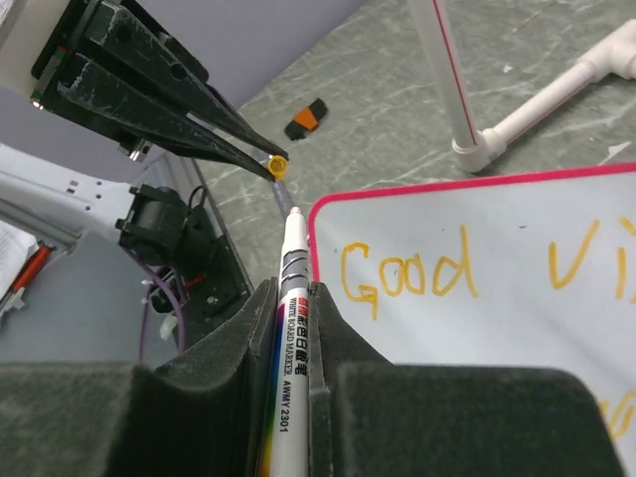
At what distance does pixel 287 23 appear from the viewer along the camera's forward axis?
753 mm

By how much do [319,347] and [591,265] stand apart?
0.246 m

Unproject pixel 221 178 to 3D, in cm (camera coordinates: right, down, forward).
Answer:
(-16.1, -10.0, 71.4)

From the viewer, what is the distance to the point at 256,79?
2.608 ft

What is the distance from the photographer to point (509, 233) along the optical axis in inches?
11.27

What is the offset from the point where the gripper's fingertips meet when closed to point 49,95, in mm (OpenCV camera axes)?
(-121, -86, 53)

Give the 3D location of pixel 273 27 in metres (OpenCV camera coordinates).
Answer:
(-0.078, -0.369, 0.747)

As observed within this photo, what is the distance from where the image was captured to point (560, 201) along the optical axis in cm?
26.9

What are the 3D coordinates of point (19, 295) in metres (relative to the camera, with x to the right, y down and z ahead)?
(-0.578, 0.111, 0.819)

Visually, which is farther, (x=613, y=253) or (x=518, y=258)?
(x=518, y=258)

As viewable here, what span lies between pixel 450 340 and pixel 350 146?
0.365 metres

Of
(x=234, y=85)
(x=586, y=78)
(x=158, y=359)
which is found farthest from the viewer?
(x=234, y=85)

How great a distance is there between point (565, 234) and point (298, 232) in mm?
195

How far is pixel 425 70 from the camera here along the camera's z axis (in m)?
0.614

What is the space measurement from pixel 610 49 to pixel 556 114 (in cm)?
8.0

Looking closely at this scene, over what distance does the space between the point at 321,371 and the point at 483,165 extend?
1.517ft

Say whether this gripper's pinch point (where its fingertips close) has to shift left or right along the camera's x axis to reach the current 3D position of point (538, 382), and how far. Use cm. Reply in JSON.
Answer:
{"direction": "right", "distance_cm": 2.5}

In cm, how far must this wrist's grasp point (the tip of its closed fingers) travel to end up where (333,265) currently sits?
20.7

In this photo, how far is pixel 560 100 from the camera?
47.4 cm

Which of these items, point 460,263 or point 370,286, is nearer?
point 460,263

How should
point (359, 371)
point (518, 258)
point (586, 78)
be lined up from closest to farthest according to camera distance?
point (359, 371) < point (518, 258) < point (586, 78)

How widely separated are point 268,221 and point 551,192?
1.341 feet

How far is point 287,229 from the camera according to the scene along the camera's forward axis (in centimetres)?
16.5

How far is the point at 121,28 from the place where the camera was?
203mm

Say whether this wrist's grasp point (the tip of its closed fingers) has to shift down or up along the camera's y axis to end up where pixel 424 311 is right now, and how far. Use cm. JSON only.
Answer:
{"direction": "down", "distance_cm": 3.6}

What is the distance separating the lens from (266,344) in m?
0.099
